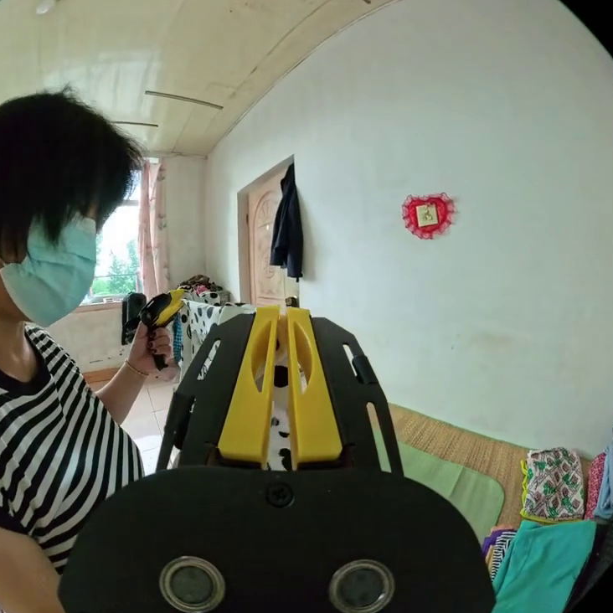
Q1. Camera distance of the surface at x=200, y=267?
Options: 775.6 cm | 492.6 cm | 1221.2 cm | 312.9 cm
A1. 312.9 cm

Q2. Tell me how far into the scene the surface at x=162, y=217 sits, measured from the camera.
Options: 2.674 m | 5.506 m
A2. 2.674 m

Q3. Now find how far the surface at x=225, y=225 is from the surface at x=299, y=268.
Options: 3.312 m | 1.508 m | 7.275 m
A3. 1.508 m

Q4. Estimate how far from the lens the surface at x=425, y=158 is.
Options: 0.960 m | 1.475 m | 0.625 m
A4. 0.960 m

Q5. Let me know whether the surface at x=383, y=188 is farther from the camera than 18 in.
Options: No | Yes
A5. Yes

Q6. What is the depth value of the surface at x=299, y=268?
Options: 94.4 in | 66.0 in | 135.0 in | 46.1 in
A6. 66.0 in

